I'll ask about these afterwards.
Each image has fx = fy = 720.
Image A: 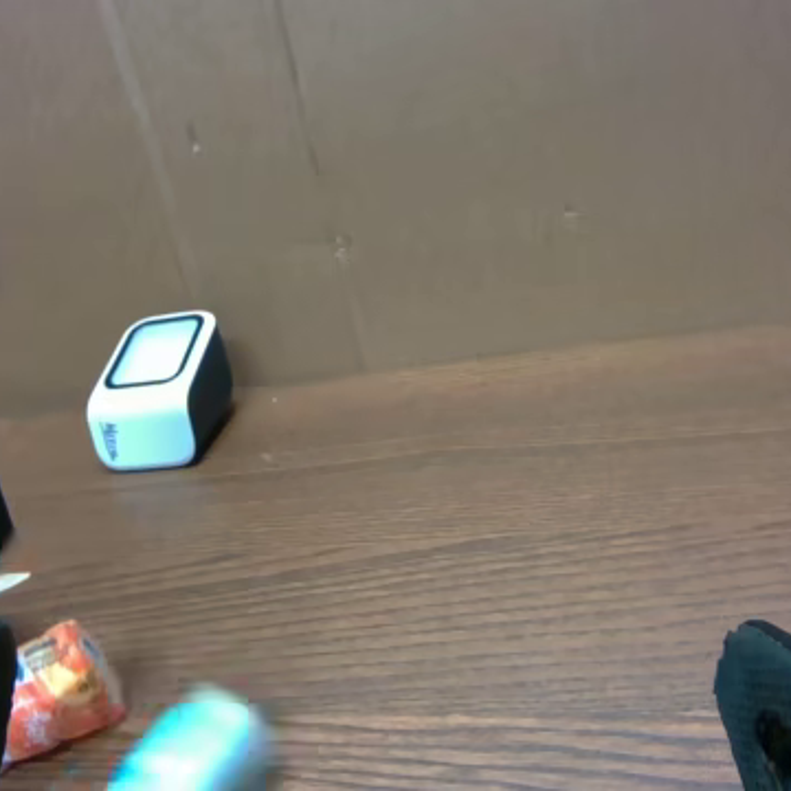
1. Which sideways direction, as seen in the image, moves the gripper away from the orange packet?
right
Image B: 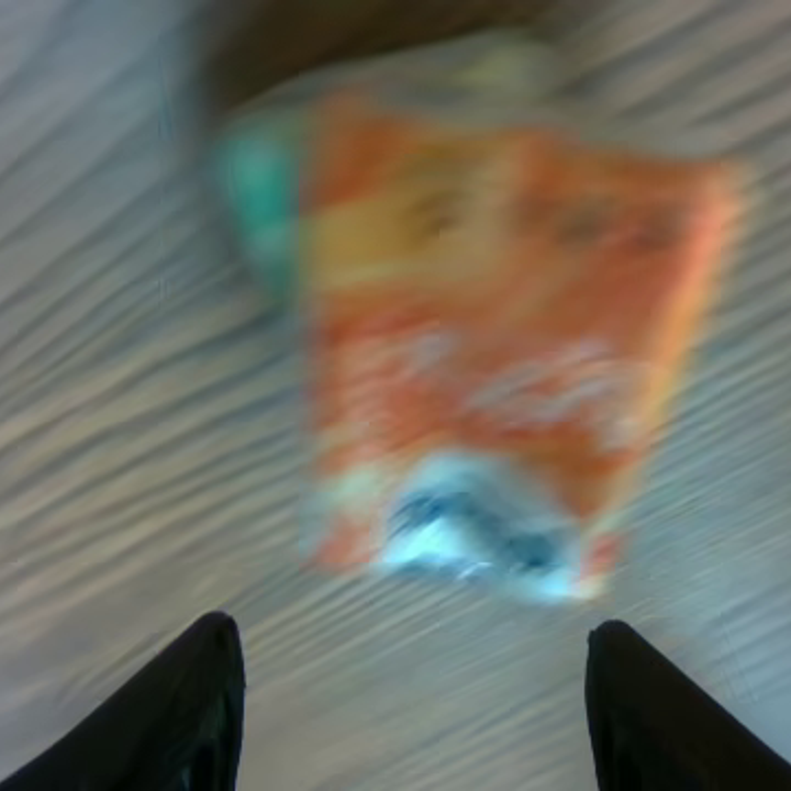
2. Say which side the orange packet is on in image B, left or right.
right
